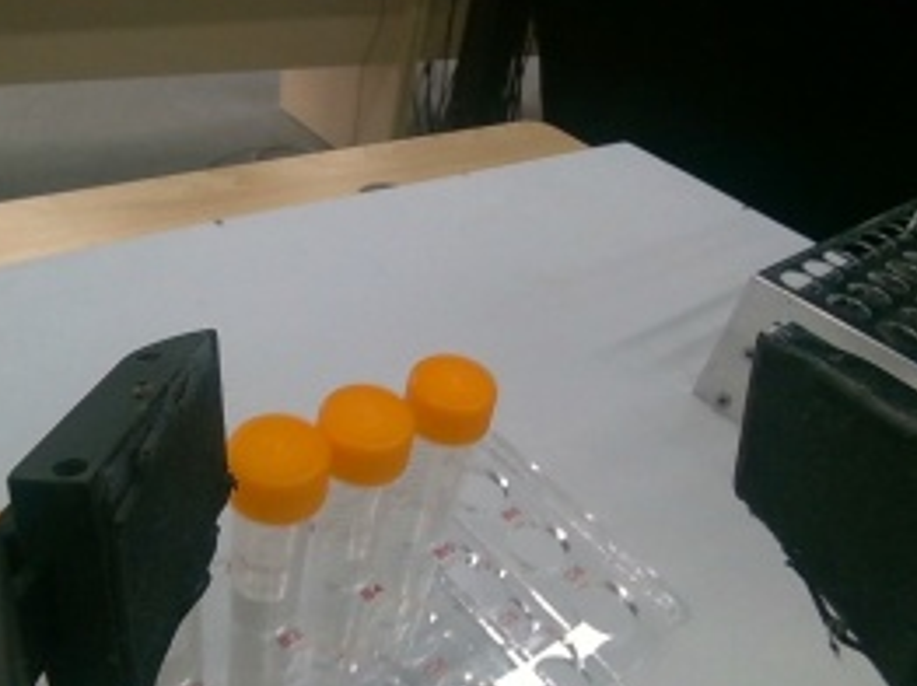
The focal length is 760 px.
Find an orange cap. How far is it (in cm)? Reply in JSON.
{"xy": [365, 425], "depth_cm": 15.8}
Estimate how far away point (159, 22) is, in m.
1.508
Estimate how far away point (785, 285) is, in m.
0.347
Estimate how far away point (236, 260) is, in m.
0.422
